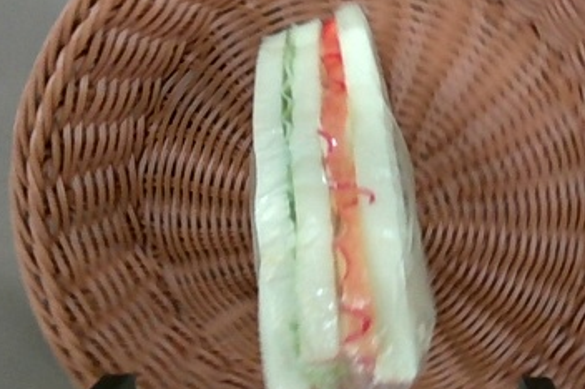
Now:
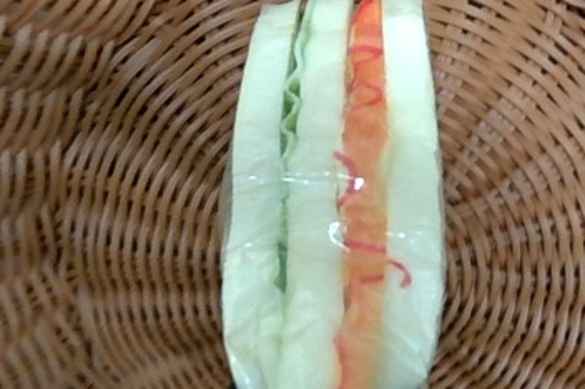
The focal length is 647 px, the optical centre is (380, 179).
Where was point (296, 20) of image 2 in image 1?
[284, 44]
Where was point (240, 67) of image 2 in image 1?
[252, 82]
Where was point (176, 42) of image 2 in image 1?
[206, 71]
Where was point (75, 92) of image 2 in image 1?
[139, 118]
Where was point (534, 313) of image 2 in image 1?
[499, 230]
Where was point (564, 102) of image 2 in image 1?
[494, 71]
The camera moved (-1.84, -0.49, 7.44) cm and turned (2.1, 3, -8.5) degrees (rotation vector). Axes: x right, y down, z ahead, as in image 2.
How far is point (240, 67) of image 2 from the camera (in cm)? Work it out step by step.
In image 1: (252, 82)
Lens distortion: small
With the camera's turn undone = (252, 82) rotated by (-2.1, -3, 8.5) degrees = (231, 85)
Parallax in y = 85 − 67 = 18 px
Pixels from centre = 85 − 179 = -94 px
Depth = (focal length × move down − pixels from centre × move ahead) / parallax = (647 × (-0.49) − (-94) × 7.44) / 18 = (-317.03 − (-699.36)) / 18 = 382.33 / 18 = 21.2 cm
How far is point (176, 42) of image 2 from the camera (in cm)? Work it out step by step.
In image 1: (206, 71)
Lens distortion: small
With the camera's turn undone = (206, 71) rotated by (-2.1, -3, 8.5) degrees = (187, 67)
Parallax in y = 67 − 42 = 25 px
Pixels from centre = 67 − 179 = -112 px
Depth = (focal length × move down − pixels from centre × move ahead) / parallax = (647 × (-0.49) − (-112) × 7.44) / 25 = (-317.03 − (-833.28)) / 25 = 516.25 / 25 = 20.6 cm
